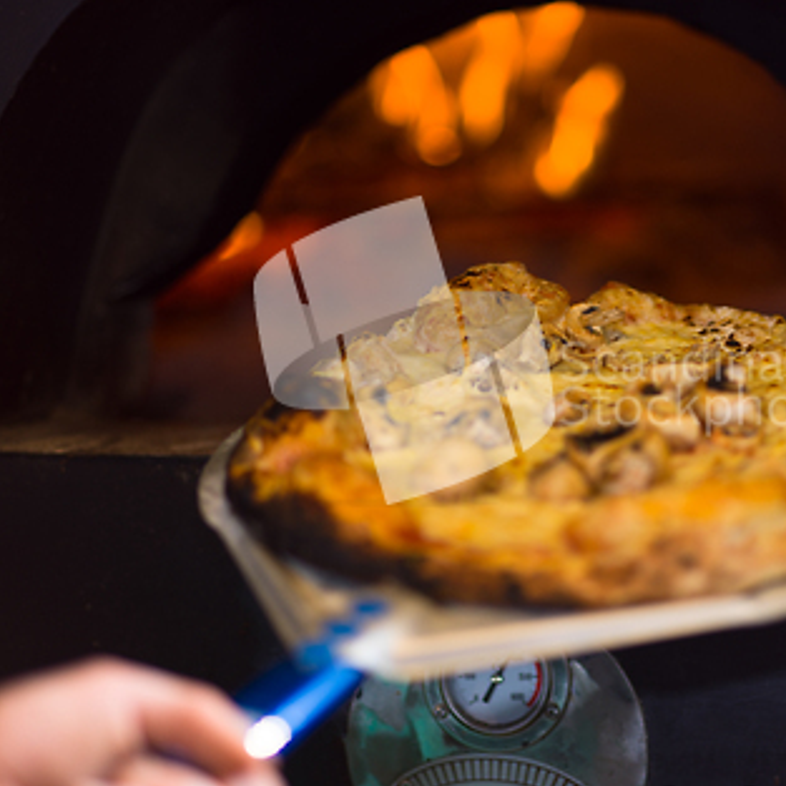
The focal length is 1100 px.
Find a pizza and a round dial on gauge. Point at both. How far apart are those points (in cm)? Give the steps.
Pizza: pixel (603, 455), depth: about 46.9 cm
Round dial on gauge: pixel (498, 696), depth: about 57.9 cm
Difference across the image: about 14.7 cm
Depth difference = 57.9 - 46.9 = 11.0 cm
Straight-line distance = sqrt(difference across the image^2 + depth difference^2) = sqrt(14.7^2 + 11.0^2) = 18.4 cm
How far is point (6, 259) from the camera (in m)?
0.683
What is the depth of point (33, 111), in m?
0.664
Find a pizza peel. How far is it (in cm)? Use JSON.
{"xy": [546, 634], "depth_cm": 39.9}
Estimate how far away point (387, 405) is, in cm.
50.5
